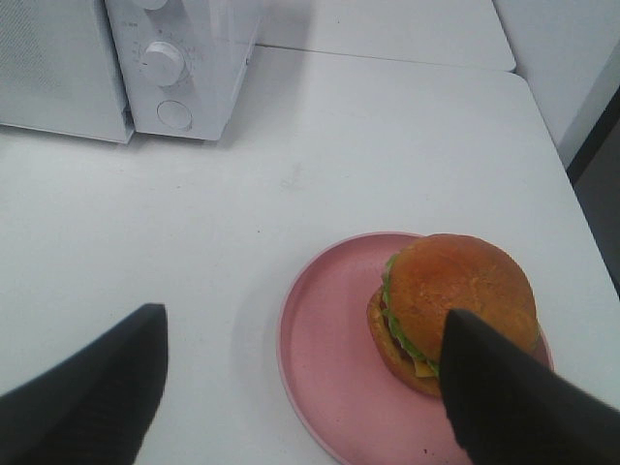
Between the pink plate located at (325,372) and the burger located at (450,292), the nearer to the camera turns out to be the burger.
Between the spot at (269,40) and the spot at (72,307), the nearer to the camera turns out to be the spot at (72,307).
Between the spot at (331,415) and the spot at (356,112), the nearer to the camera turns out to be the spot at (331,415).
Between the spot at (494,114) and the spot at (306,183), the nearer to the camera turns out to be the spot at (306,183).
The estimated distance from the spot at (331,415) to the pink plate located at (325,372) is 31 mm.
